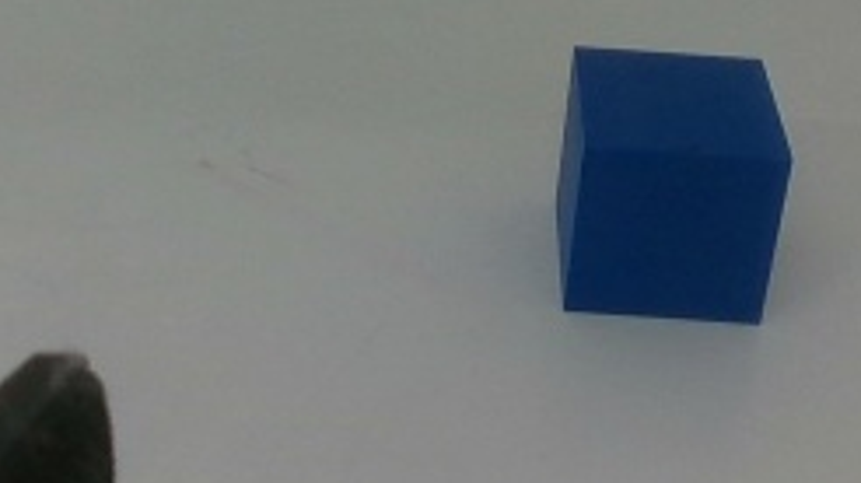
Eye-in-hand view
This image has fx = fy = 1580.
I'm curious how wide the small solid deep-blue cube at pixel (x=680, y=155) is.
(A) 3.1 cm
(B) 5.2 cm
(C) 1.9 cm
(B)

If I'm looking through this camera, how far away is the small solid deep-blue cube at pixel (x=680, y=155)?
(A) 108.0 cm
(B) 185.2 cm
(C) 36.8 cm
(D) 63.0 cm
(C)

